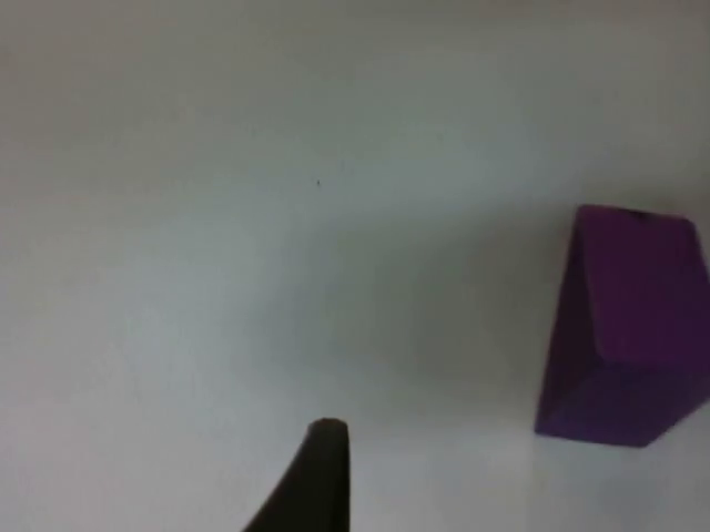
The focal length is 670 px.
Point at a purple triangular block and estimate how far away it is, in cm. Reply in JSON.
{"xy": [621, 326], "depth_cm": 14.9}
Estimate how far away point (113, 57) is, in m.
0.160
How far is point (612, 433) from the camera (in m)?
0.173
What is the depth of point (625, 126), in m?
0.168
